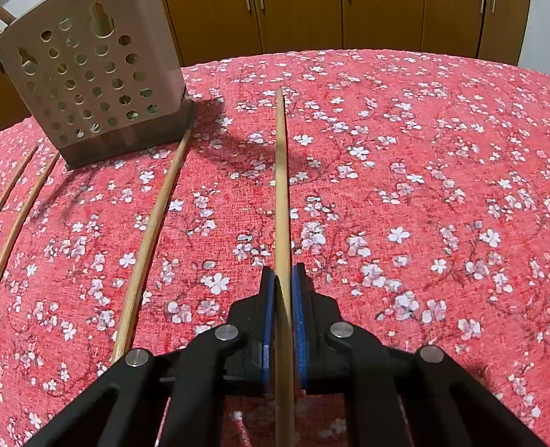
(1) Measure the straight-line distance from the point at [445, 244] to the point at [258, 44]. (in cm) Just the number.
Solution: 130.8
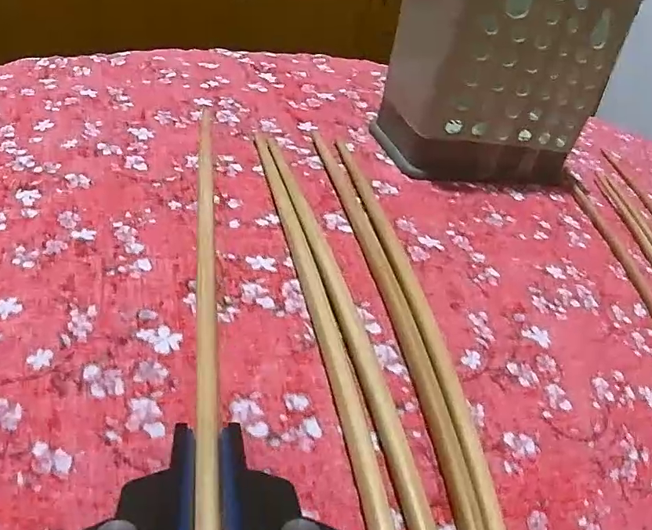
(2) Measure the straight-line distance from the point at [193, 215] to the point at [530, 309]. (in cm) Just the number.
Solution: 14.7
